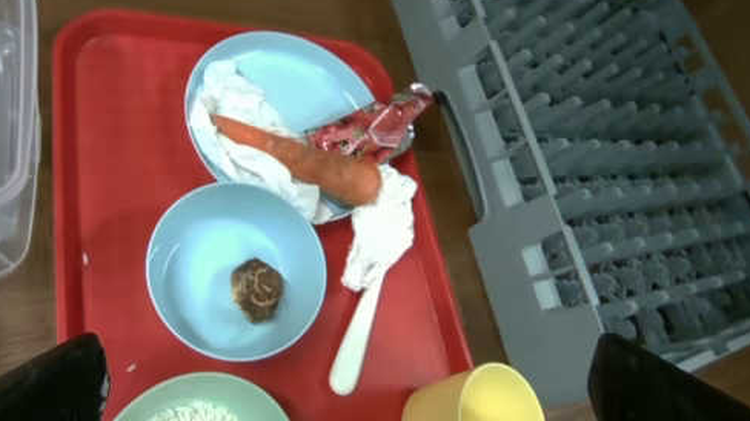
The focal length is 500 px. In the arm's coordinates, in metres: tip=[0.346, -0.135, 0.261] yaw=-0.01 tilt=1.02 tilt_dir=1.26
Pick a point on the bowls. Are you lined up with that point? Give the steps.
Bowls: at (199, 298)
Spot straight below the gripper: (158, 419)
Error right in the picture ≈ 0.013 m
Error up in the picture ≈ 0.076 m
Picture right, in the arm's axes = (cos(yaw), sin(yaw)) = (cos(-0.01), sin(-0.01)) = (1.000, -0.010)
Picture up, in the arm's axes = (-sin(yaw), cos(yaw)) = (0.010, 1.000)
Move = error right * picture right + error up * picture up = 0.013 * (1.000, -0.010) + 0.076 * (0.010, 1.000) = (0.014, 0.076) m
Goal = tip + move = (0.346, -0.135) + (0.014, 0.076) = (0.360, -0.059) m
Distance to move = sqrt(0.014^2 + 0.076^2) = 0.077 m
Lined up (within 0.02 m)? 0.077 >= 0.02, so no
